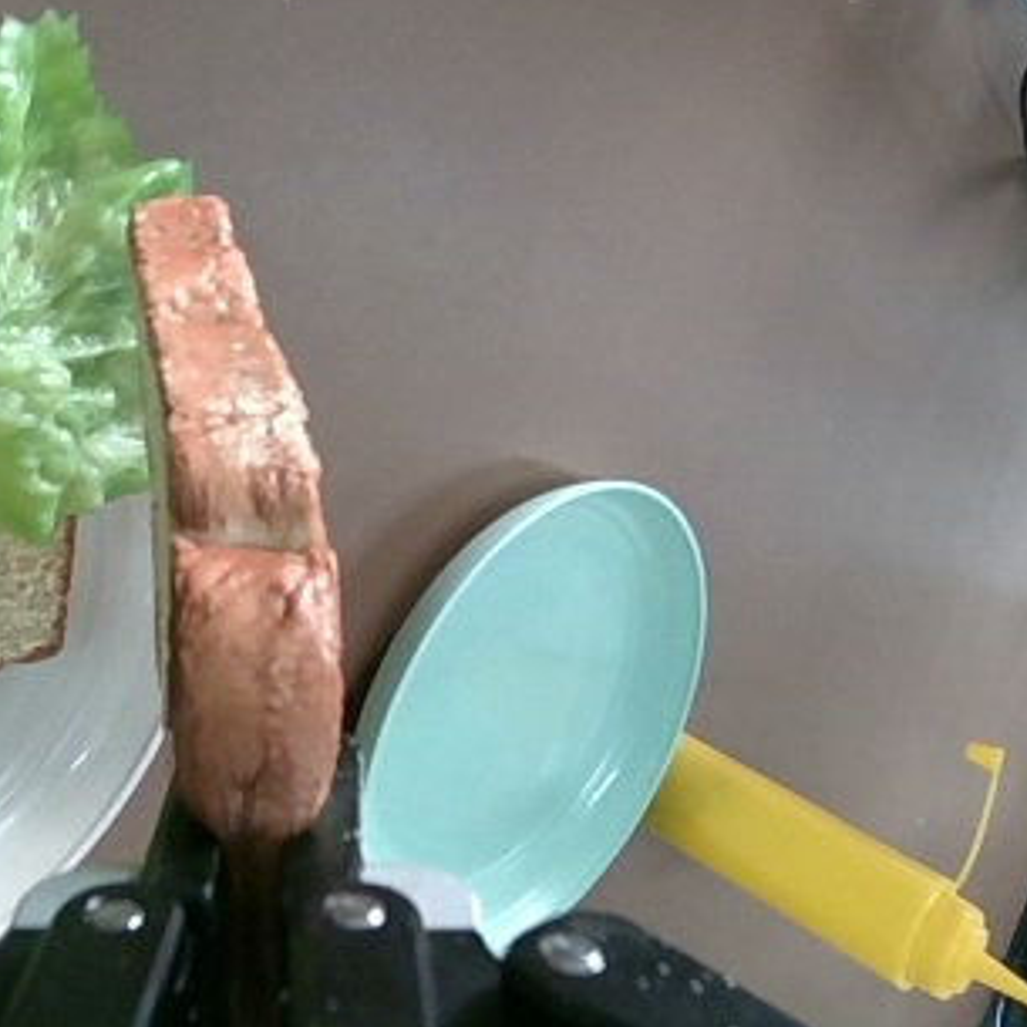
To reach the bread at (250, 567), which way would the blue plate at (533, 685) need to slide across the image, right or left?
Left.

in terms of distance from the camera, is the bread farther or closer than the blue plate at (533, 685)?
Closer.

